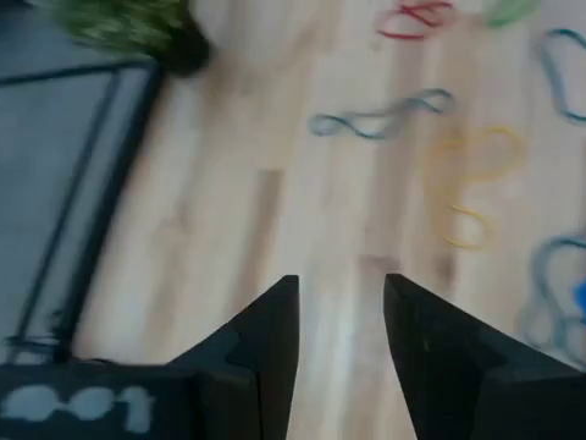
Input: How much more depth does the surface at (72, 265) have than the surface at (469, 402) in millimeters? Just the number.
Output: 420
Input: How much more depth does the surface at (193, 330) have than the surface at (305, 412) in millimeters? Just the number.
Output: 73
Input: How much more depth does the surface at (353, 137) have than the surface at (529, 158) in millimeters? Just the number.
Output: 78
Input: From this vantage point, how far off is the surface at (165, 138) in millimeters? Just the number.
Output: 515
Input: I'm wondering how far the surface at (305, 412) is from the surface at (165, 138). I need it in millimeters. Just the number.
Output: 369
